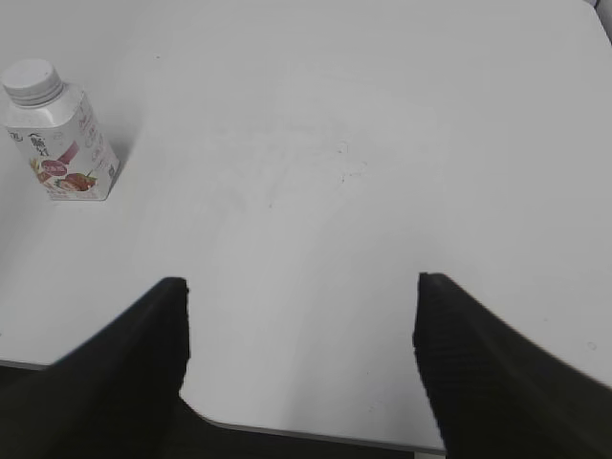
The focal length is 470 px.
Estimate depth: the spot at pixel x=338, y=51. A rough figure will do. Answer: 58 cm.
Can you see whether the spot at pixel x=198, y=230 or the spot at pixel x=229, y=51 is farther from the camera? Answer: The spot at pixel x=229, y=51.
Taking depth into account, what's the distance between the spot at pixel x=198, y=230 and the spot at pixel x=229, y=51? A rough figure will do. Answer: 27 cm.
